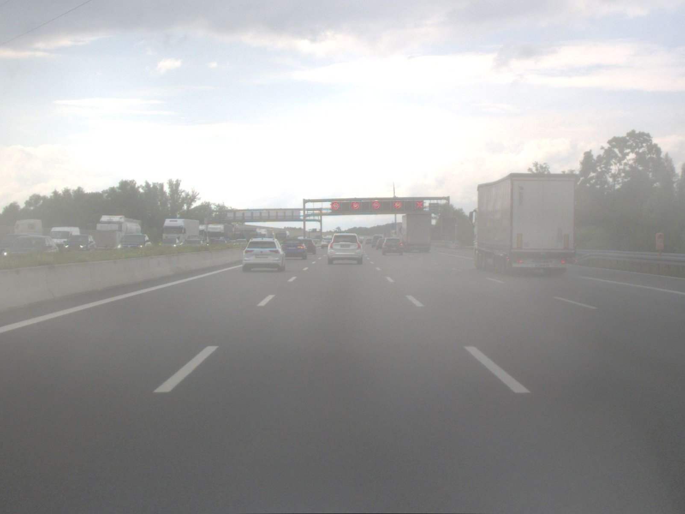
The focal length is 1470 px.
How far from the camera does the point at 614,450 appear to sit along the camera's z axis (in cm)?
1055

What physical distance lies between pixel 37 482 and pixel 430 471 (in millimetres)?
2545

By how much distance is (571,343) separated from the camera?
21077 millimetres

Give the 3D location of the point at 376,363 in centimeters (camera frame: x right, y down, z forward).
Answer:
(41, 126, 1739)

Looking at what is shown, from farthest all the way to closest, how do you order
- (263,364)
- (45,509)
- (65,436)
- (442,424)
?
1. (263,364)
2. (442,424)
3. (65,436)
4. (45,509)

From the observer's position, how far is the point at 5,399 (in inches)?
533

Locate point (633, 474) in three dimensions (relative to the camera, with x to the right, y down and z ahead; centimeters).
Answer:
(188, 139, 943)

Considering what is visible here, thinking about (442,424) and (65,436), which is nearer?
(65,436)

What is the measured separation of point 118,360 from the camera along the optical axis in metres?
17.6

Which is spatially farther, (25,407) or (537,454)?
(25,407)

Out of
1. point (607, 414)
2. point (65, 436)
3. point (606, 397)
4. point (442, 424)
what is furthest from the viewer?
point (606, 397)

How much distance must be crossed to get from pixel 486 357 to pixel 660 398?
4628 millimetres

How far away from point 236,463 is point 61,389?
512 centimetres

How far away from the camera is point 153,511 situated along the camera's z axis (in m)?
8.07

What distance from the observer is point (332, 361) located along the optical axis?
17828 mm

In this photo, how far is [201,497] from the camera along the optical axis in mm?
8550

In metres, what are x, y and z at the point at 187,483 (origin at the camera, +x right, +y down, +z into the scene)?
(-0.95, 1.38, 8.99)

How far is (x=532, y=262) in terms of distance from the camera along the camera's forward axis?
2194 inches

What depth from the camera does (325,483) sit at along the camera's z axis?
8.98 meters

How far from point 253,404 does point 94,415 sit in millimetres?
1622

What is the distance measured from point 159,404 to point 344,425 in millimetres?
2050

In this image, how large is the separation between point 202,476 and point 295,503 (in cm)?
107
